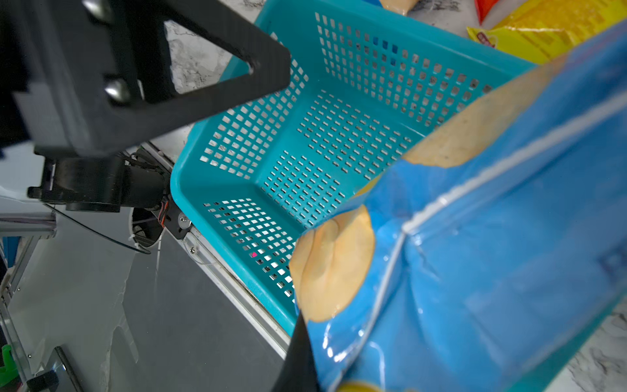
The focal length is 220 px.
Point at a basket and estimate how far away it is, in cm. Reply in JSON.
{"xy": [279, 158], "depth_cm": 32.7}
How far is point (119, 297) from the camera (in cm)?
41.1
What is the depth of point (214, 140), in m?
0.26
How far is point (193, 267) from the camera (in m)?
0.36
